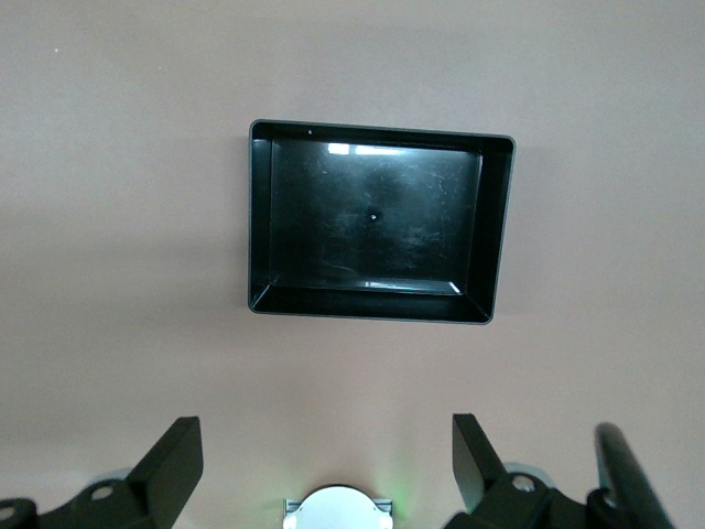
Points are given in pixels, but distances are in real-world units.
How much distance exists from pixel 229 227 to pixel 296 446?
386mm

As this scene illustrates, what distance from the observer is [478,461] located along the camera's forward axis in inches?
4.59

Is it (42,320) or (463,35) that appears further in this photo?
(42,320)

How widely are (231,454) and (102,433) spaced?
0.221m

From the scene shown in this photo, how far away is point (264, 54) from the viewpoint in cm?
59.0

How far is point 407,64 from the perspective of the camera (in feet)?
1.948

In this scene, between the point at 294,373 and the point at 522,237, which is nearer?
the point at 522,237

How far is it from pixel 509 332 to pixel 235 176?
489mm

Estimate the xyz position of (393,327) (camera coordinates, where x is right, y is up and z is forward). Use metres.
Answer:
(0.061, -0.098, 0.681)

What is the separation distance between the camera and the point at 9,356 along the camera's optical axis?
0.687m

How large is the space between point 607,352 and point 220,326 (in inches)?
24.65

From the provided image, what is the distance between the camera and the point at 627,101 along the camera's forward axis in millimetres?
605

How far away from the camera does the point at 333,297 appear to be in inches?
25.23

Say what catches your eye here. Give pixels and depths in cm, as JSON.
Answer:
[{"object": "glossy black rectangular plastic box", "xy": [489, 231], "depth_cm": 58.9}]

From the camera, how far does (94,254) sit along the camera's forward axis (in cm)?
65.0

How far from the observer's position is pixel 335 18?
58.0 centimetres

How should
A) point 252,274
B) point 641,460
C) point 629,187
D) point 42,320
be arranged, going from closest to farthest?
point 252,274
point 629,187
point 42,320
point 641,460

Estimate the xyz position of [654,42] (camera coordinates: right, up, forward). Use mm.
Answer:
(417, 311, 588)
